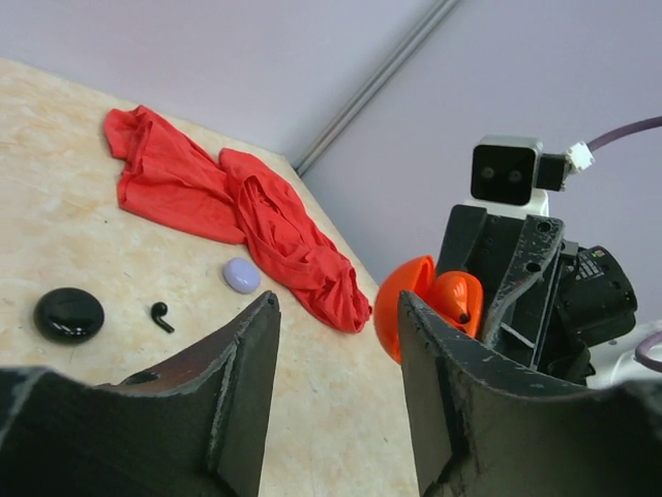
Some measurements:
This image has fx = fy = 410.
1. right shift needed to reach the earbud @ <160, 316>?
No
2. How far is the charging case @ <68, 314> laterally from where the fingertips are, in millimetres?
208 left
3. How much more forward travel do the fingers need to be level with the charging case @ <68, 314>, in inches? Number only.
3.0
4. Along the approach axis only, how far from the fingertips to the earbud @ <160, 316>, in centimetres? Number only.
11.7
